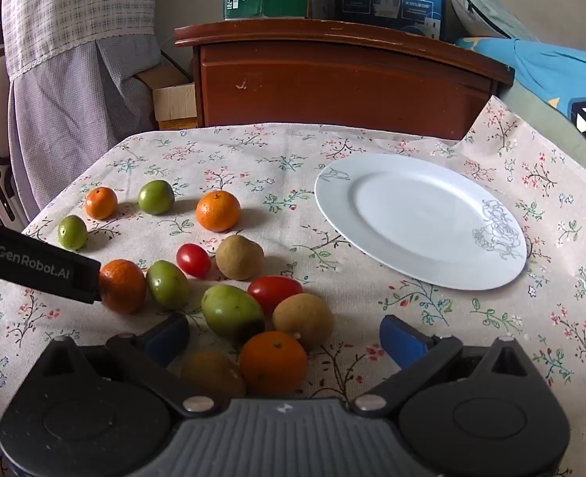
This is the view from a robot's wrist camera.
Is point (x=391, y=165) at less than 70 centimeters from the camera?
Yes.
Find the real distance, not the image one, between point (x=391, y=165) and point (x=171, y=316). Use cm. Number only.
27.4
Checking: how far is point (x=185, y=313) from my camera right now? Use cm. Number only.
15.6
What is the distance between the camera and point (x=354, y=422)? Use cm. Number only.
4.9
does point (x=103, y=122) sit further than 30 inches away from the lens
No.
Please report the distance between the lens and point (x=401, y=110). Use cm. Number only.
37.3
